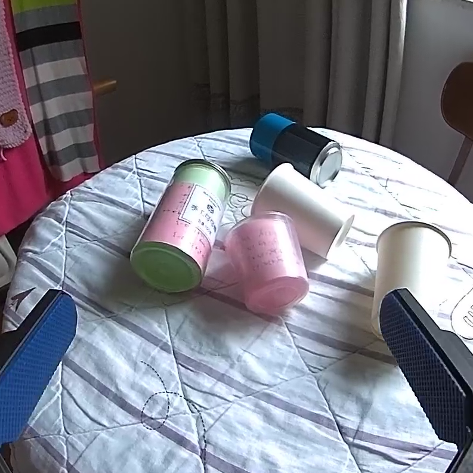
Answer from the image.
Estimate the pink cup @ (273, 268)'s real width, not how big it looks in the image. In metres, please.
0.058 metres

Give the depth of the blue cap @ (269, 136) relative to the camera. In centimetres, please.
46.9 centimetres

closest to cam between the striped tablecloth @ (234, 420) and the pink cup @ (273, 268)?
The striped tablecloth

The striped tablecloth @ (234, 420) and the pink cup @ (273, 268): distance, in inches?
4.8 inches

